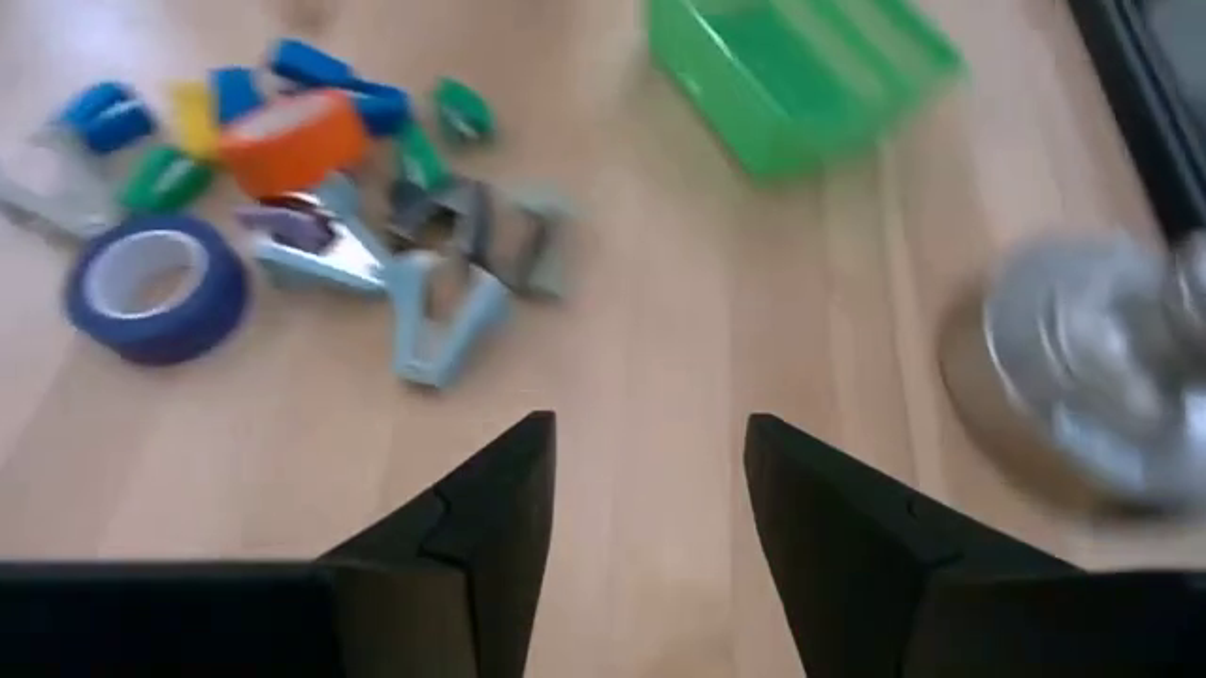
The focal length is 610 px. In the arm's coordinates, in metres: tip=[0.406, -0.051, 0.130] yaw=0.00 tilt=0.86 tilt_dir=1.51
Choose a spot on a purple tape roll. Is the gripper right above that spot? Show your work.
Purple tape roll: pixel (157, 283)
Going straight down, the gripper lands at: (602, 567)
Error right in the picture: about -0.195 m
Error up in the picture: about 0.112 m
Picture right, in the arm's axes = (cos(yaw), sin(yaw)) = (cos(0.00), sin(0.00)) = (1.000, 0.000)
Picture up, in the arm's axes = (-sin(yaw), cos(yaw)) = (0.000, 1.000)
Move = error right * picture right + error up * picture up = -0.195 * (1.000, 0.000) + 0.112 * (0.000, 1.000) = (-0.195, 0.112) m
New position = tip + move = (0.406, -0.051) + (-0.195, 0.112) = (0.211, 0.061) m
Distance to move = sqrt((-0.195)^2 + 0.112^2) = 0.225 m
Lined up (within 0.02 m)? 0.225 >= 0.02, so no
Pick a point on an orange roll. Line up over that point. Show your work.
Orange roll: pixel (293, 140)
Going straight down, the gripper lands at: (602, 567)
Error right in the picture: about -0.135 m
Error up in the picture: about 0.161 m
Picture right, in the arm's axes = (cos(yaw), sin(yaw)) = (cos(0.00), sin(0.00)) = (1.000, 0.000)
Picture up, in the arm's axes = (-sin(yaw), cos(yaw)) = (0.000, 1.000)
Move = error right * picture right + error up * picture up = -0.135 * (1.000, 0.000) + 0.161 * (0.000, 1.000) = (-0.135, 0.161) m
New position = tip + move = (0.406, -0.051) + (-0.135, 0.161) = (0.271, 0.110) m
Distance to move = sqrt((-0.135)^2 + 0.161^2) = 0.210 m
Lined up already (within 0.02 m)? 0.210 >= 0.02, so no
